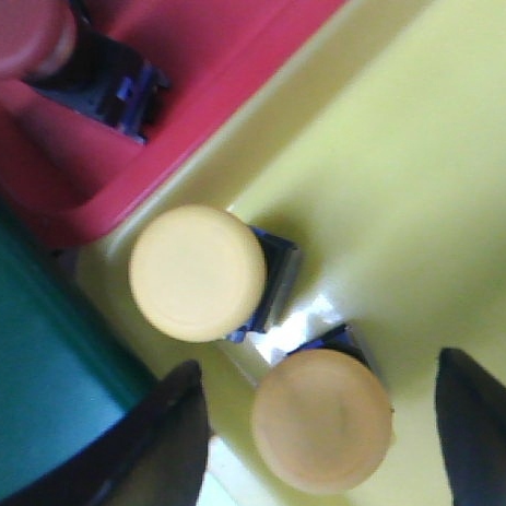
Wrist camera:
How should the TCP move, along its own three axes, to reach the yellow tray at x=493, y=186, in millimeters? right 67, up 21, forward 104
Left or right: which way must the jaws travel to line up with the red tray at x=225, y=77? left
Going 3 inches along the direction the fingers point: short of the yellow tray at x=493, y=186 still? Yes
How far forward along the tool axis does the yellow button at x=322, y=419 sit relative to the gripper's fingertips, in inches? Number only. 0.6
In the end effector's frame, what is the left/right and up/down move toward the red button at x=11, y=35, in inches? left 3.5, up 2.9
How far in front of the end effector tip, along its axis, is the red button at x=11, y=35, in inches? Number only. 2.7
